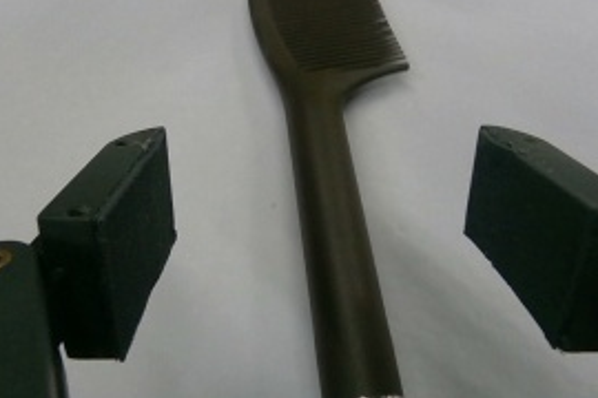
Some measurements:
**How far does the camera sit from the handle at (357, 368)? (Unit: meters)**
Somewhere near 0.113 m.

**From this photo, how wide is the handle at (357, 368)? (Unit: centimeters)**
That'd be about 1.8 cm.

